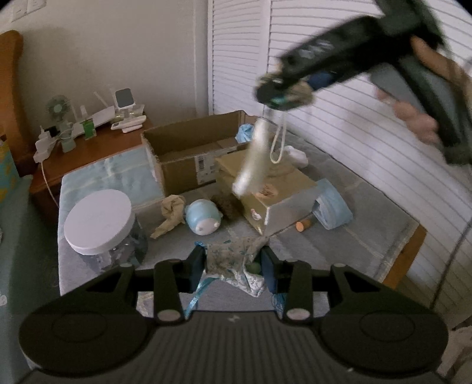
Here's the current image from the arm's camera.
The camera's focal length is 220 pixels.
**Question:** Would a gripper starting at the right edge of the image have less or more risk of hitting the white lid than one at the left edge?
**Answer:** less

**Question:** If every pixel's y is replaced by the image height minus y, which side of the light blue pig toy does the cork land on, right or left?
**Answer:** right

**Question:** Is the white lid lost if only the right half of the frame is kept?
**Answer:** yes

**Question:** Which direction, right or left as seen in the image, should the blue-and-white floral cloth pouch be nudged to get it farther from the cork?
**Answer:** left

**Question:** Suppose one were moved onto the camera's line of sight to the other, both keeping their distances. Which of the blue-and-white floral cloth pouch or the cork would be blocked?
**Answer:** the cork

